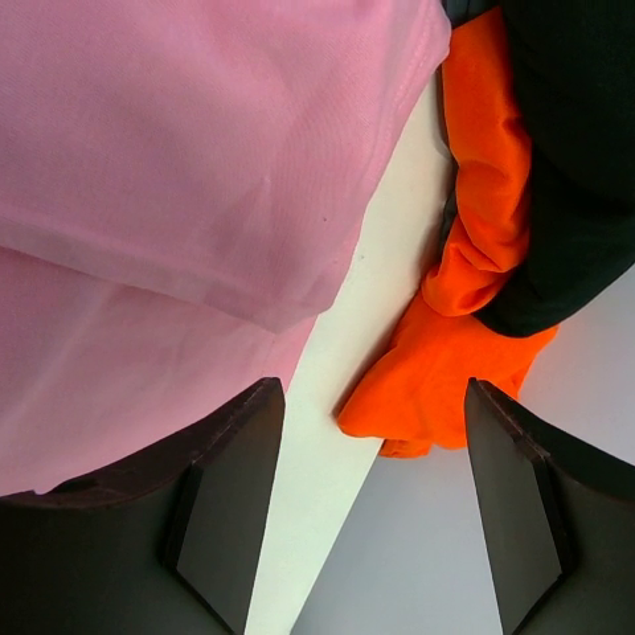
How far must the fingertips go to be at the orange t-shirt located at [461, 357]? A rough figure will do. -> 7 inches
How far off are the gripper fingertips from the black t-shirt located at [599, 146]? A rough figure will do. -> 5 inches
